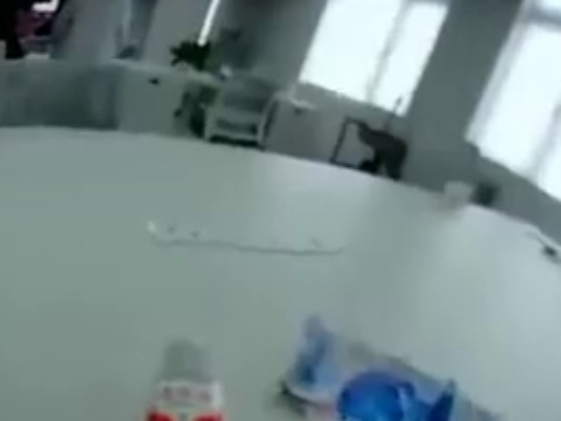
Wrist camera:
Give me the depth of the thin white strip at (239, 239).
621 millimetres

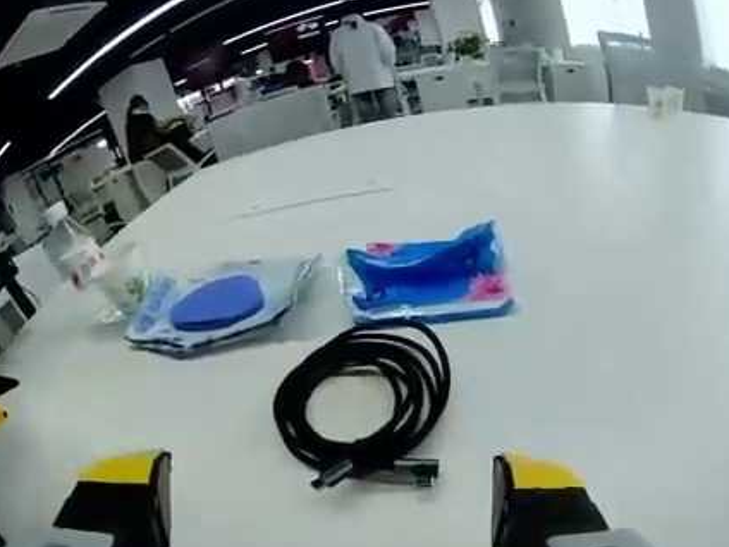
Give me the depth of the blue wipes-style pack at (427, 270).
296 millimetres

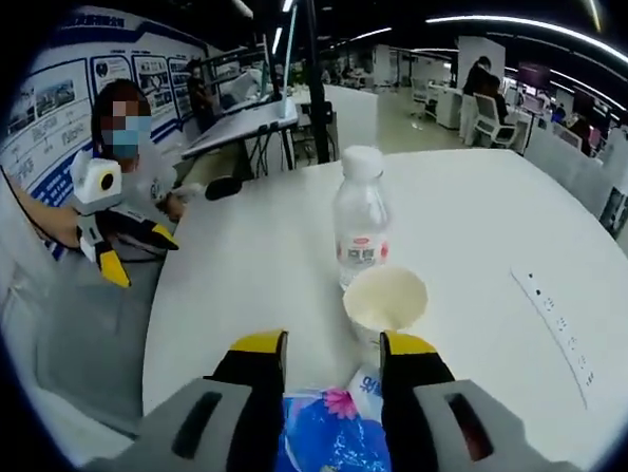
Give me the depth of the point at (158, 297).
300 millimetres

